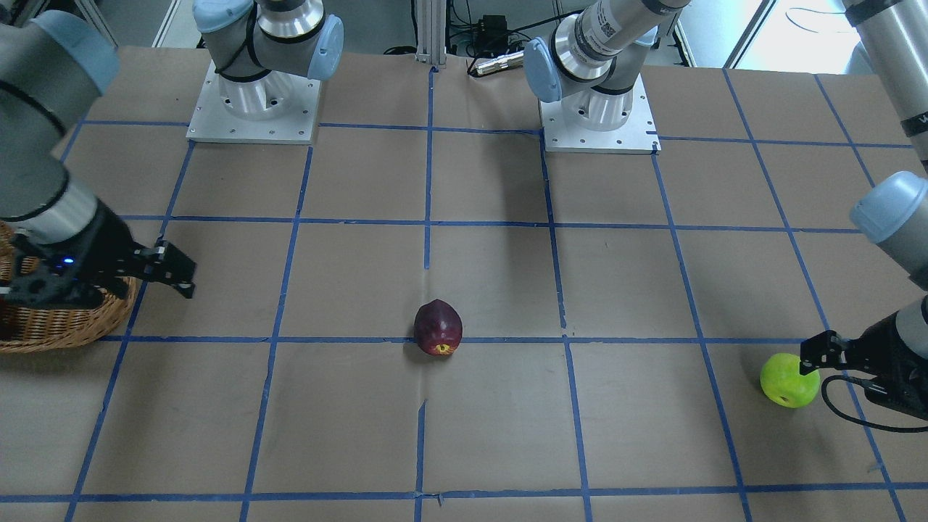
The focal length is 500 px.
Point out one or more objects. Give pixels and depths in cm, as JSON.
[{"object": "aluminium frame post", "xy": [431, 14], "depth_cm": 109.0}]
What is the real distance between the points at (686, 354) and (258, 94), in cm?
95.9
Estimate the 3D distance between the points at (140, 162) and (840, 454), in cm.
135.8
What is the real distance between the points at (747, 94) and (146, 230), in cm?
133.3
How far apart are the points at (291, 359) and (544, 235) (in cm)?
50.6
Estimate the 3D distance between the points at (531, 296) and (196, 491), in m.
0.598
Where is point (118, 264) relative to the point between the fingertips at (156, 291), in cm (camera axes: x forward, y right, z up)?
-8.7, 0.8, 3.7
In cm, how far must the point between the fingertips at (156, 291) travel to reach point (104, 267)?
12.4
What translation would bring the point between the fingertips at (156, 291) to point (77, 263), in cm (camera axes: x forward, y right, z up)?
-13.6, -0.2, 3.7
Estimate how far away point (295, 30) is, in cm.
85.3
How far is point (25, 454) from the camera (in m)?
0.735
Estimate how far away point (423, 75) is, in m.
1.162
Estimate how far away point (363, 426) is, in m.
0.776
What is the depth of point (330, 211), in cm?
97.8
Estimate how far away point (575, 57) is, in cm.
85.1
